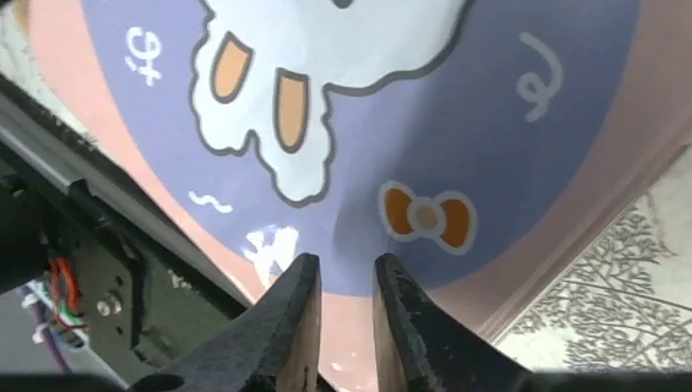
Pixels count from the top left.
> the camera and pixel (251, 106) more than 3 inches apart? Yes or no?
yes
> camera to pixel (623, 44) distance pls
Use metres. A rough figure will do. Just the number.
0.10
